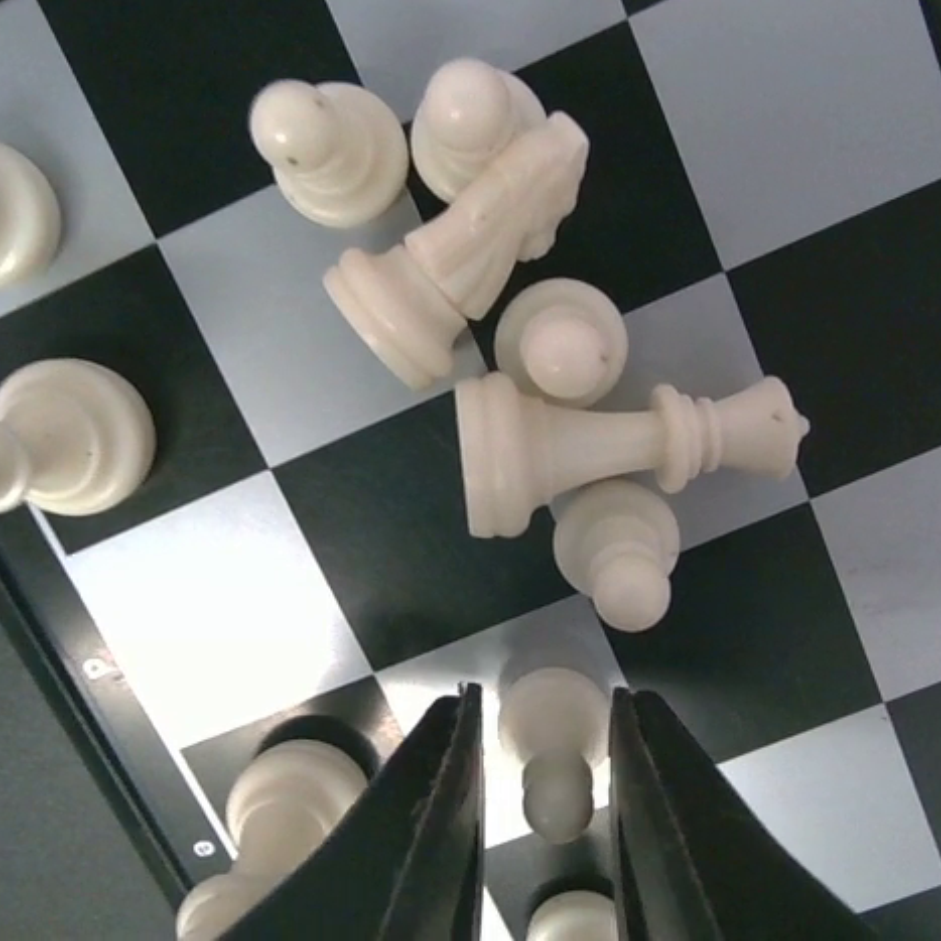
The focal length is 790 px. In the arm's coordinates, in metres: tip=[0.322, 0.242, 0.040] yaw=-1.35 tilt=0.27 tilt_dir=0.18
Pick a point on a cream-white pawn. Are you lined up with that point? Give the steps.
Cream-white pawn: at (333, 144)
Spot straight below the gripper: (546, 734)
Error right in the image ≈ -0.020 m
Error up in the image ≈ 0.067 m
Image right, in the arm's axes = (cos(yaw), sin(yaw)) = (cos(-1.35), sin(-1.35)) = (0.219, -0.976)
Image up, in the arm's axes = (-sin(yaw), cos(yaw)) = (0.976, 0.219)
Move = error right · image right + error up · image up = -0.020 · (0.219, -0.976) + 0.067 · (0.976, 0.219) = (0.061, 0.034) m
New position = tip + move = (0.322, 0.242) + (0.061, 0.034) = (0.383, 0.276) m
Distance to move = √(0.061² + 0.034²) = 0.070 m
Lined up (within 0.02 m)? 0.070 ≥ 0.02, so no
